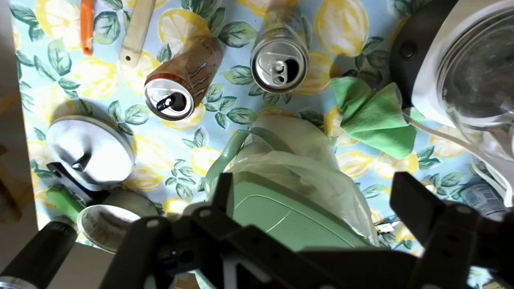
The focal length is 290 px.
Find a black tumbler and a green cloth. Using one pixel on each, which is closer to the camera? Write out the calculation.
Black tumbler: at (39, 253), depth: about 61.2 cm
Green cloth: at (374, 121), depth: about 42.6 cm
Comparison: 42.6 < 61.2
Closer to the camera: green cloth
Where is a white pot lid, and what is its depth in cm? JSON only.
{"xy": [90, 150], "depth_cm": 53.4}
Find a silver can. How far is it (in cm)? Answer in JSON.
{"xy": [280, 66], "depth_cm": 28.2}
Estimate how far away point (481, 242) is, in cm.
11.2
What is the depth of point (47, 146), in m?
0.537
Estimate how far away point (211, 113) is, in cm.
49.4
